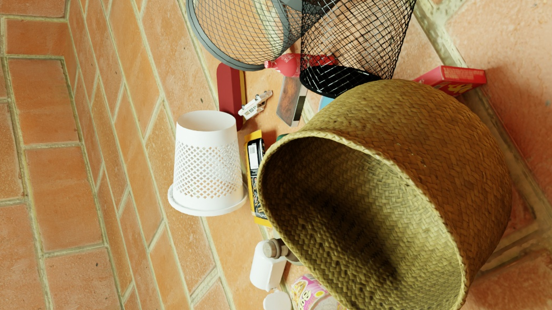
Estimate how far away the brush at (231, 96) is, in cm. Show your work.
Opposite edges: (232, 68), (238, 130)
Real span parallel to the image plane ≈ 15.7 cm
Span in pixels = √((238 - 232)² + (130 - 68)²) = 62 px
Focal length ≈ 490 px
Distance from the camera = focal length · real span / span in pixels = 490 · 15.7 / 62 = 124.1 cm
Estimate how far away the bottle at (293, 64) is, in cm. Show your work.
Opposite edges: (263, 63), (337, 63)
Real span parallel to the image plane ≈ 13.2 cm
Span in pixels = 337 - 263 = 74 px
Distance from the camera = focal length · real span / span in pixels = 490 · 13.2 / 74 = 87.4 cm
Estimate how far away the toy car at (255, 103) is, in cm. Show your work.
Opposite edges: (240, 116), (272, 90)
Real span parallel to the image plane ≈ 9.4 cm
Span in pixels = √((272 - 240)² + (116 - 90)²) = 41 px
Distance from the camera = focal length · real span / span in pixels = 490 · 9.4 / 41 = 112.3 cm
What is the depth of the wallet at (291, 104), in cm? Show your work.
Opposite edges: (297, 77), (288, 125)
Real span parallel to the image plane ≈ 10.2 cm
Span in pixels = √((297 - 288)² + (125 - 77)²) = 49 px
Distance from the camera = focal length · real span / span in pixels = 490 · 10.2 / 49 = 102.0 cm
